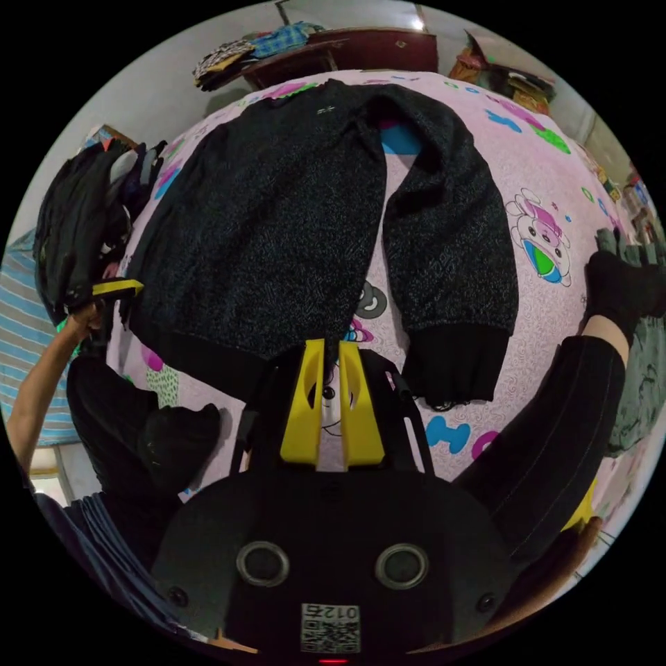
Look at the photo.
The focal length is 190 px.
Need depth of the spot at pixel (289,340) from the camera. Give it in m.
0.211
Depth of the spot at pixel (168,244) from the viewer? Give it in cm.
28.7
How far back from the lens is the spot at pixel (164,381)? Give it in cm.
28.1
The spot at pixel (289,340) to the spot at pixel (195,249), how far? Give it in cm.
24.4
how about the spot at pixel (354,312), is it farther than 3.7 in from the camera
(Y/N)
Y
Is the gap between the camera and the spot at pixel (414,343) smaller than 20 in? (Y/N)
Y
